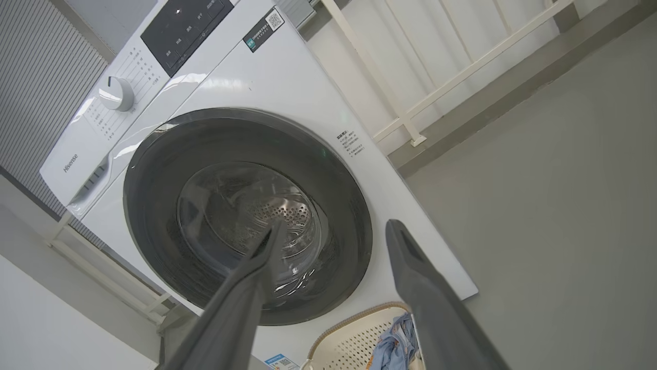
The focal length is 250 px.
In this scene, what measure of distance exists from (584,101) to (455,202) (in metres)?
0.540

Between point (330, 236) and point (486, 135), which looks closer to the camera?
point (330, 236)

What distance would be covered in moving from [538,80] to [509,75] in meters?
0.150

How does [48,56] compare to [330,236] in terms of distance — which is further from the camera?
[48,56]

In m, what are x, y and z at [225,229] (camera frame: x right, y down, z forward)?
(-0.230, 0.104, 0.577)

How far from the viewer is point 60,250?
1.335 meters

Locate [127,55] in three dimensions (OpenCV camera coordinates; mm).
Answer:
(-330, -214, 410)

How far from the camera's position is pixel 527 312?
18.60 inches

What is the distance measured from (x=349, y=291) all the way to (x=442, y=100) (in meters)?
1.103

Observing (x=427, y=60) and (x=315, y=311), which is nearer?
(x=315, y=311)

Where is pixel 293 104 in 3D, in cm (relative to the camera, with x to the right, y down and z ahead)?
(-5.3, -12.8, 40.8)

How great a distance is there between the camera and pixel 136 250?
1.706ft

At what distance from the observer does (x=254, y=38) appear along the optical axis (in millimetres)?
375

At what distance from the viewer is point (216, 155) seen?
0.424 meters

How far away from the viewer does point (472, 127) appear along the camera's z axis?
109.5 centimetres

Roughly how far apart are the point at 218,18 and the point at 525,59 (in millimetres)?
1364

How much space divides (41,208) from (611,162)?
2359mm

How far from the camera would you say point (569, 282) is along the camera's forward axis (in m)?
0.459

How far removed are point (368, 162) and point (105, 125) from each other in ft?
1.540

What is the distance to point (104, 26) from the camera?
1133 millimetres

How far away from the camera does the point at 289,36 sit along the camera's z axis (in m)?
0.372
